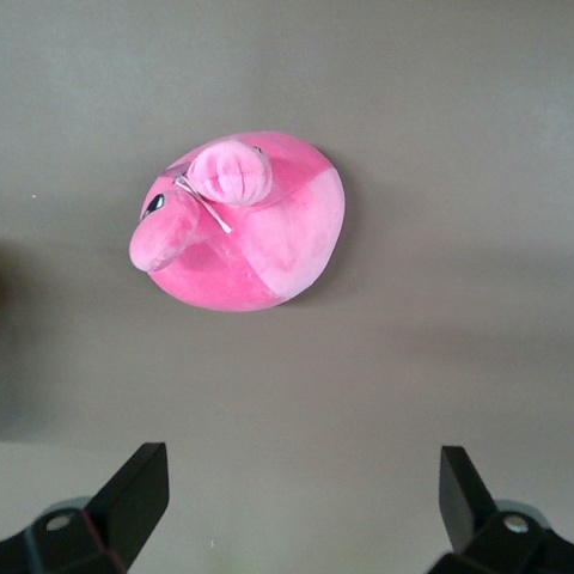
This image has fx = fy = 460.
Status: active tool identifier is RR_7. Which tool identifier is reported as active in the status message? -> RR_7
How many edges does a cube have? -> A cube has twelve edges.
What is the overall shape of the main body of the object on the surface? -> Its main body is rounded, resembling a plump ball or egg.
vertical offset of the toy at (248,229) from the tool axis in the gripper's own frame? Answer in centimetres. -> You need 8.3 cm up.
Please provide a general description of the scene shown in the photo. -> A pink plush toy rests on a plain grey surface, viewed from above. Two black gripper fingers are visible at the lower corners of the view. The surface is otherwise largely bare, with some soft shadows.
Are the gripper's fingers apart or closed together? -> Apart
